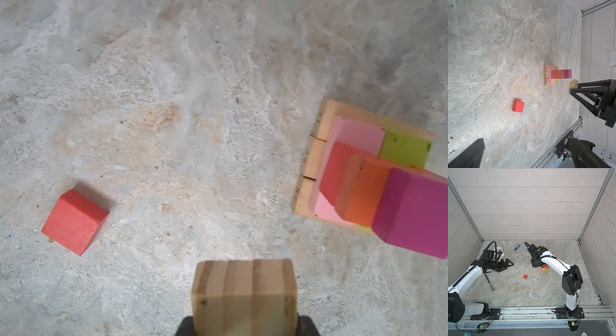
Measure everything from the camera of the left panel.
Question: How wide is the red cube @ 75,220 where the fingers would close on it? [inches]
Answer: 1.2 in.

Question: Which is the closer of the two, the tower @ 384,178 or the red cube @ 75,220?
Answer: The tower.

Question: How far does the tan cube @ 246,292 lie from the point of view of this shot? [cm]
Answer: 8.4 cm.

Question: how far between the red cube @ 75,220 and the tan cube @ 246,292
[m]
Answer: 0.167 m.

